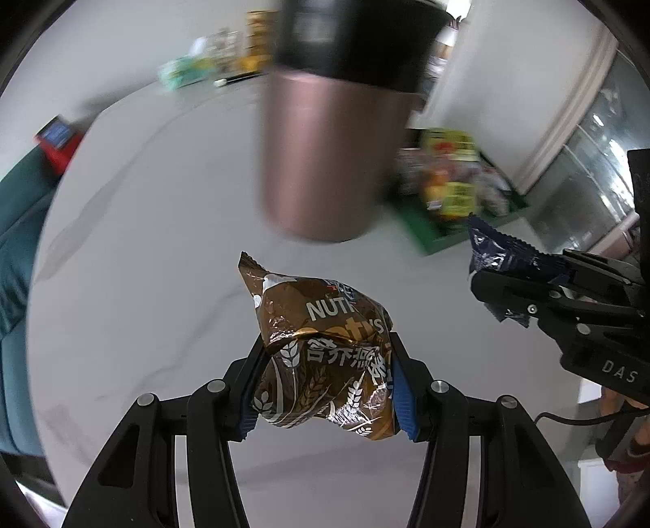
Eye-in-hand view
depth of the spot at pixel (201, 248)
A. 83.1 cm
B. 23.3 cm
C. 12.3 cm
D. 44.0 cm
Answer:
B.
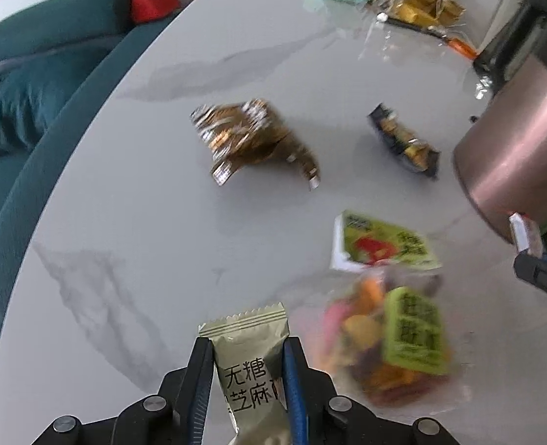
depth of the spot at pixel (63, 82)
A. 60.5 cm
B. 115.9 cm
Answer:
A.
